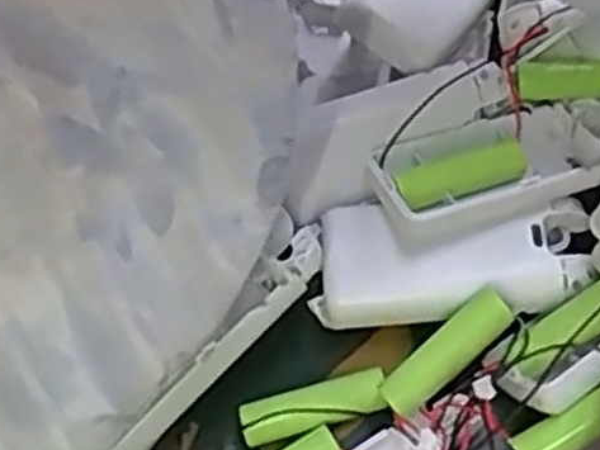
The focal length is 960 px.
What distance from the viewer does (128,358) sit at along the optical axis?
28.1 cm

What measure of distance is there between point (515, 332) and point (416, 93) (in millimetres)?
97

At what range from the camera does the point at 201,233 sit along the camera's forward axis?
0.910 feet

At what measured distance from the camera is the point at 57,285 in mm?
281

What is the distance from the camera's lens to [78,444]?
0.279 m

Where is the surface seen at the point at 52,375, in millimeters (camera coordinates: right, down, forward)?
(-68, 42, 282)

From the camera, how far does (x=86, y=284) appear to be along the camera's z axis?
0.281m

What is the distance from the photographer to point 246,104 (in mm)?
249

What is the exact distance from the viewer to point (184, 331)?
0.280 meters

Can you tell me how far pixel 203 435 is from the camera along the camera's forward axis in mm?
337

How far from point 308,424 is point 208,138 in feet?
0.360

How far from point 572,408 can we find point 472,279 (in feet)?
0.175

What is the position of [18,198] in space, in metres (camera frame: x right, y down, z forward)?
(-0.071, -0.007, 0.257)

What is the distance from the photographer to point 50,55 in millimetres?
247

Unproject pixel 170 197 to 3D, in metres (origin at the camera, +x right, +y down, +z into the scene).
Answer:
(-0.036, -0.008, 0.276)
